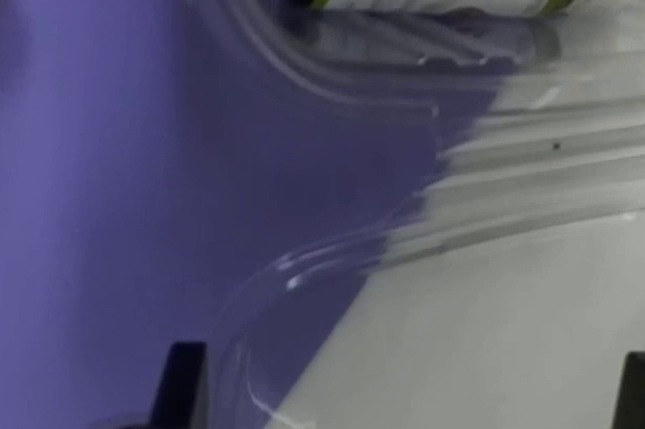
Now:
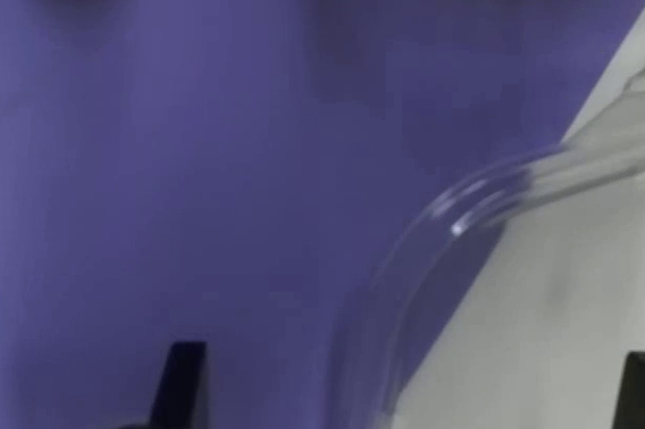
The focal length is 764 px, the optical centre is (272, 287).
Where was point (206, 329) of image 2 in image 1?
[88, 357]
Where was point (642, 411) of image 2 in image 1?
on the gripper
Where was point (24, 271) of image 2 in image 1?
out of view
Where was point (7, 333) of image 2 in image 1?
out of view
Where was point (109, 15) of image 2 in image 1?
out of view
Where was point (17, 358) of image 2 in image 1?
out of view
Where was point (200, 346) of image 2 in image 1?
on the gripper
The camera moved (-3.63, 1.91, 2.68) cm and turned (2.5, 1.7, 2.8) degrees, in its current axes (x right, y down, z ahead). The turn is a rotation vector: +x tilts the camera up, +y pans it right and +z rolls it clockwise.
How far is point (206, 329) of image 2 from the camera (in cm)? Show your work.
In image 1: (88, 357)
Lens distortion: small
Corrected for the turn = (88, 357) rotated by (-2.5, -1.7, -2.8) degrees = (67, 401)
Parallax in x = 67 - 206 = -139 px
Pixels from centre = 67 - 272 = -205 px
Depth = (focal length * move right - pixels from centre * move ahead) / parallax = (764 * (-3.63) - (-205) * 2.68) / (-139) = (-2773.32 - (-549.4)) / (-139) = -2223.92 / (-139) = 16.0 cm
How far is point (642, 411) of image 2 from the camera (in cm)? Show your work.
In image 1: it moves with the camera, so can't triangulate
Depth ≈ 14.9 cm
